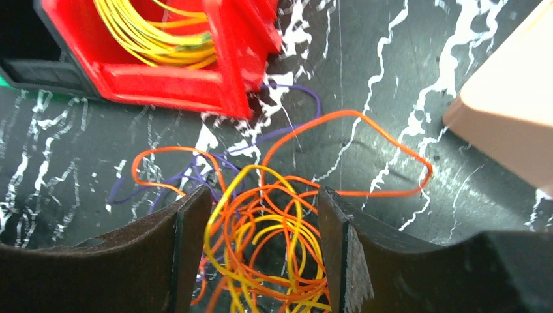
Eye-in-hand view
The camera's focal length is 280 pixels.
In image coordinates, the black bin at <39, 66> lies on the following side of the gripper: left.
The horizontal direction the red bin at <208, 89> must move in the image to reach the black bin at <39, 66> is left.
